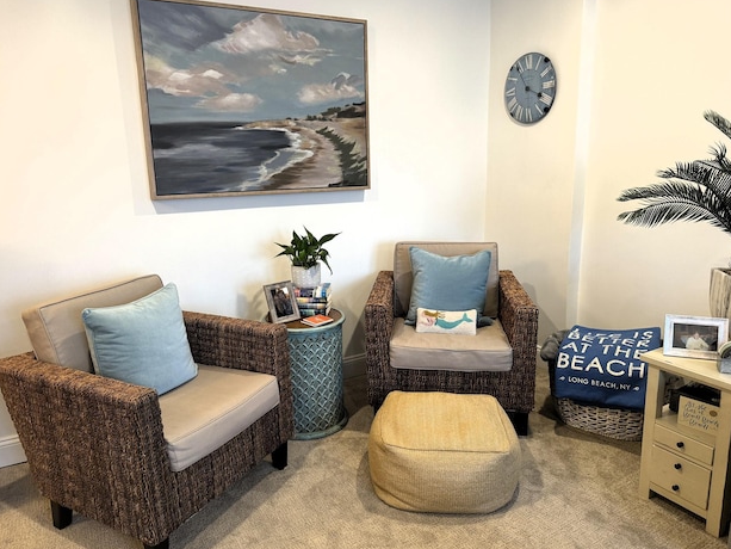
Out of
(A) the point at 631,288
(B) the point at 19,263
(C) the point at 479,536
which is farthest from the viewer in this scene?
(A) the point at 631,288

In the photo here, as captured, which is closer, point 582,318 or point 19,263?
point 19,263

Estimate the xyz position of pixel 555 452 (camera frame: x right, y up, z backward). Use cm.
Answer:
(84, -79, -237)

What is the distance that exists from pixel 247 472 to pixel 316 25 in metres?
2.19

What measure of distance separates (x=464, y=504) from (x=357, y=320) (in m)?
1.47

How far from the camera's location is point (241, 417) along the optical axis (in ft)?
6.39

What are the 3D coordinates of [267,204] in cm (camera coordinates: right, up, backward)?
(-52, 37, -283)

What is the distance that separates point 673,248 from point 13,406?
291 centimetres

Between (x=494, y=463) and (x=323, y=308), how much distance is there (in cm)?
109

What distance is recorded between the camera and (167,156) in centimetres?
249

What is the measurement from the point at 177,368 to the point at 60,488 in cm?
55

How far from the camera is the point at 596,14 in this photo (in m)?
2.80

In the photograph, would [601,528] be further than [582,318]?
No

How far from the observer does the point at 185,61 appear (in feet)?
8.11

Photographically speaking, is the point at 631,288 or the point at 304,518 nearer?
the point at 304,518

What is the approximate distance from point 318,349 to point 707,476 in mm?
1568

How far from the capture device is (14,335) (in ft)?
7.60

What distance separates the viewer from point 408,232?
3274 millimetres

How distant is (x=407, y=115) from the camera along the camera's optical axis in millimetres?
3140

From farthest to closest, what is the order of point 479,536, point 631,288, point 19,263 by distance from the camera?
point 631,288
point 19,263
point 479,536

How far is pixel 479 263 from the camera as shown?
2768 millimetres

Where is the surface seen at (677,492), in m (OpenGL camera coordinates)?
(1.13, -0.79, -1.93)

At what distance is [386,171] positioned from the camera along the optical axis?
313 cm
